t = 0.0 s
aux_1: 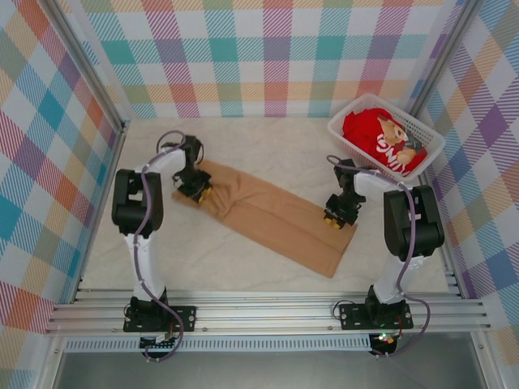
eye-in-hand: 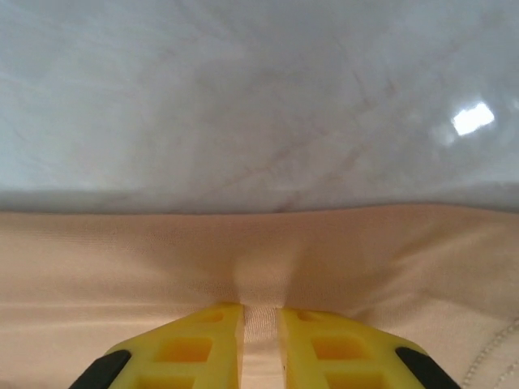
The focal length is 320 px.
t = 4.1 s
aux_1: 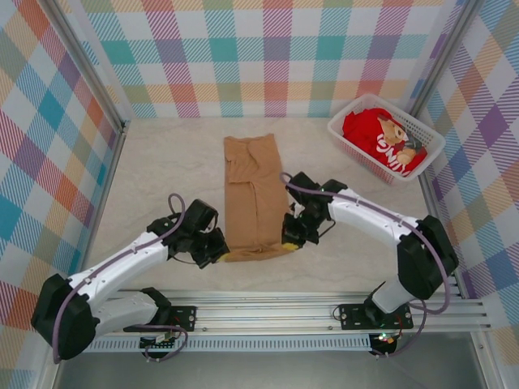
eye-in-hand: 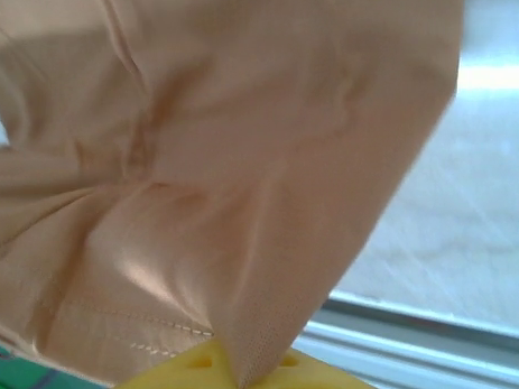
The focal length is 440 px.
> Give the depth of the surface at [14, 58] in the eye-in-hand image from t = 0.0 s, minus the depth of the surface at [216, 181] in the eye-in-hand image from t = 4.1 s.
-105 millimeters
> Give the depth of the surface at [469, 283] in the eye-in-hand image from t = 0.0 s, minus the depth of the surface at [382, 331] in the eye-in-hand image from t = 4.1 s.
-148 millimeters
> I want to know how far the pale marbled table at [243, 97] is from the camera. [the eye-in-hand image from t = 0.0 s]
58 millimeters
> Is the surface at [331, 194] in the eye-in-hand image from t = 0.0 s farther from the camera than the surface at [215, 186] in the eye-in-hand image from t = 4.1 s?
no
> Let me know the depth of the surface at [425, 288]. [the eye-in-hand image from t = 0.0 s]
79 millimeters
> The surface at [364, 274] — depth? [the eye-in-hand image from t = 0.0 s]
77 millimeters
